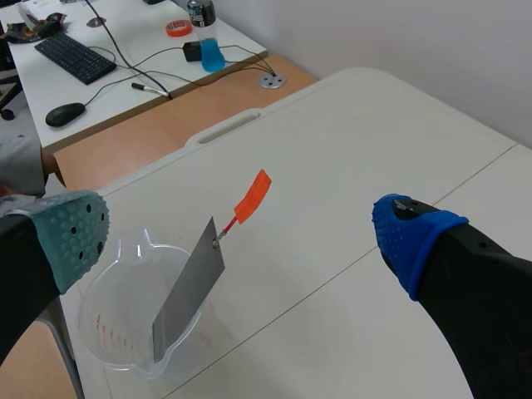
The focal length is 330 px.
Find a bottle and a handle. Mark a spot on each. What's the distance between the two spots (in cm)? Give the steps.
Bottle: pixel (202, 12), depth ≈ 82.7 cm
Handle: pixel (229, 125), depth ≈ 49.1 cm
Difference in the image plane ≈ 38.3 cm
Depth difference = 82.7 - 49.1 = 33.6 cm
Straight-line distance = √(difference in the image plane² + depth difference²) = √(38.3² + 33.6²) = 50.9 cm
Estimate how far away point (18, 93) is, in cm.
220.8
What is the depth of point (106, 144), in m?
0.811
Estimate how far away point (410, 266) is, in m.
0.093
